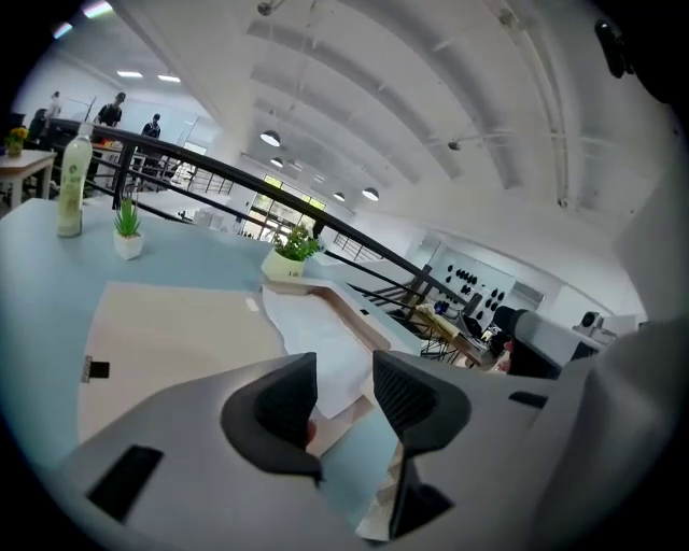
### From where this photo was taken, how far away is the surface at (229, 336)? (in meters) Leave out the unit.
0.211

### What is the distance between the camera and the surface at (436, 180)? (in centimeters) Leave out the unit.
389.8

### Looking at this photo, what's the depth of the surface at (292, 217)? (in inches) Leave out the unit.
286.0

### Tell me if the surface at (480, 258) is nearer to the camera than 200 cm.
nope

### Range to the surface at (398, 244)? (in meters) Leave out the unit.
4.632

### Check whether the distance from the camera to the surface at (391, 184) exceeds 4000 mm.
yep

